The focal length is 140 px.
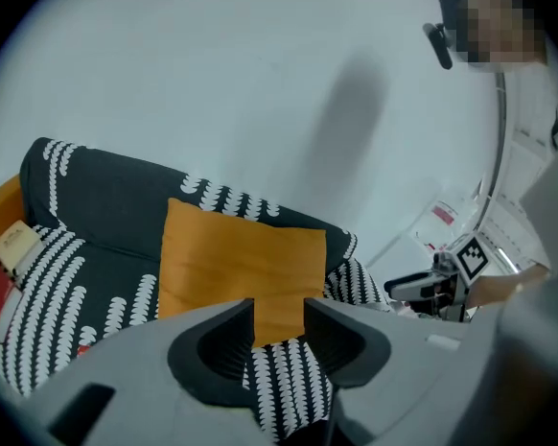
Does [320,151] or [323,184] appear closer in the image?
[320,151]

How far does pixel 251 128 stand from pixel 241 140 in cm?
4.5

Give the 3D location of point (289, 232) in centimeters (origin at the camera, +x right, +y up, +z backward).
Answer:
(3.1, -3.0, -44.5)

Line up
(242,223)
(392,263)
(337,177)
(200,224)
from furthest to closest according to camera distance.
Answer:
(392,263), (337,177), (242,223), (200,224)

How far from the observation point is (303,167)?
0.458 metres

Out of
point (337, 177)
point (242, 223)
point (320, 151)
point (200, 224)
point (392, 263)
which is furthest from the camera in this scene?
point (392, 263)

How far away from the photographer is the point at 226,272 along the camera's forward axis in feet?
1.037

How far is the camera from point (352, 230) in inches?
28.10

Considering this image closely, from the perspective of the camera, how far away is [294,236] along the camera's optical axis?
1.467ft

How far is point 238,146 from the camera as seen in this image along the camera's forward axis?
0.376 meters

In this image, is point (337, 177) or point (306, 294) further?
point (337, 177)

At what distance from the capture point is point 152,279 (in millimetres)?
351

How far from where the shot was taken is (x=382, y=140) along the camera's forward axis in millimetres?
445

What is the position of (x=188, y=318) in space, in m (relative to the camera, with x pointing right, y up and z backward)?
(-0.056, -0.058, -0.070)

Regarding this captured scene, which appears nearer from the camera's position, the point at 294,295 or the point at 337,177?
the point at 294,295

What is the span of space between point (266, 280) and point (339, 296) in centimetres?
49.1

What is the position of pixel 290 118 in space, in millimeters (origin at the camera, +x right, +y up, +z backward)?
(32, 297, -361)

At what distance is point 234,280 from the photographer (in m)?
0.320

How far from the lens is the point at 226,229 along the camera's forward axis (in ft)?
1.141

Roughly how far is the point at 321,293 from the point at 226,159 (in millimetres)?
525

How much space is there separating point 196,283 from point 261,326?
196 mm

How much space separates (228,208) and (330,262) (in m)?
0.525

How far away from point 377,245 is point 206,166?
42.08 inches
